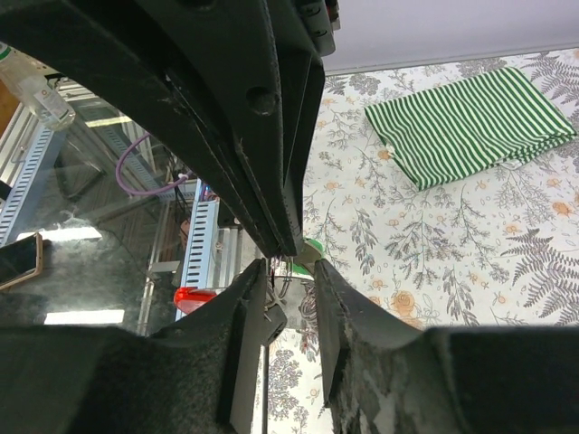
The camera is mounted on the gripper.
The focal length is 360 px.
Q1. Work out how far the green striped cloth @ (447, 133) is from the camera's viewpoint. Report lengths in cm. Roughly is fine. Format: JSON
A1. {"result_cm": 58}

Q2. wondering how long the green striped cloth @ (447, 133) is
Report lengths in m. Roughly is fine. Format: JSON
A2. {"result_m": 0.27}

